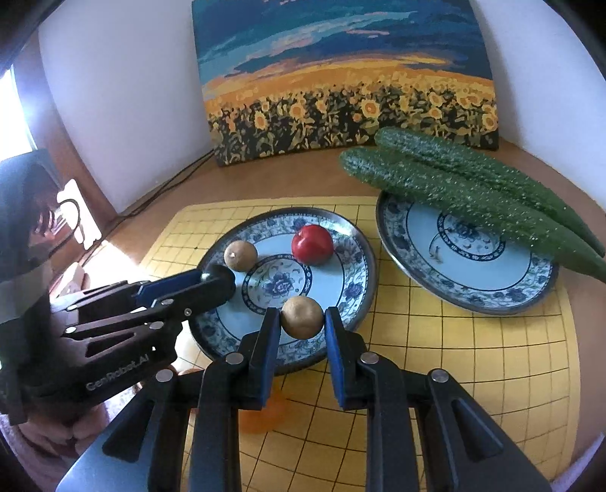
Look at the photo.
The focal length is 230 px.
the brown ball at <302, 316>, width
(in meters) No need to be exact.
Probably around 0.02 m.
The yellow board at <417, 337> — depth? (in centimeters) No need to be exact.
It's roughly 13 cm from the lens.
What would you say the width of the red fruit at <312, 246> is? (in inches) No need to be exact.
1 in, roughly.
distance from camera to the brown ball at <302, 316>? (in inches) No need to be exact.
4 in from the camera.
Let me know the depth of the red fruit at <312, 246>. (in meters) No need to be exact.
The depth is 0.16 m.
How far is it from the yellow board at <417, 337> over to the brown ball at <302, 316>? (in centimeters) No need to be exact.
Best guess: 8 cm.
